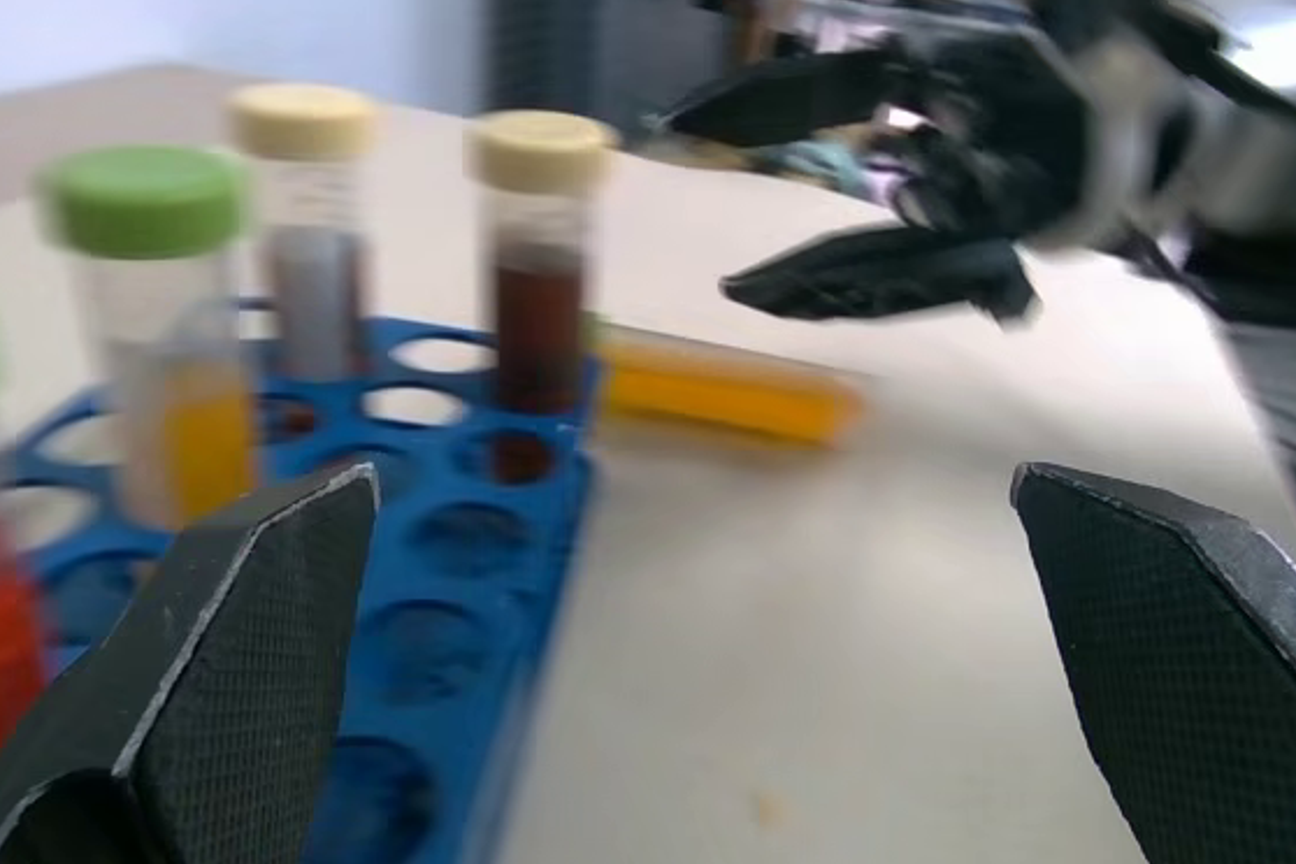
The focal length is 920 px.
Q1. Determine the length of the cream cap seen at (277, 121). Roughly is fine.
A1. Approximately 34 mm

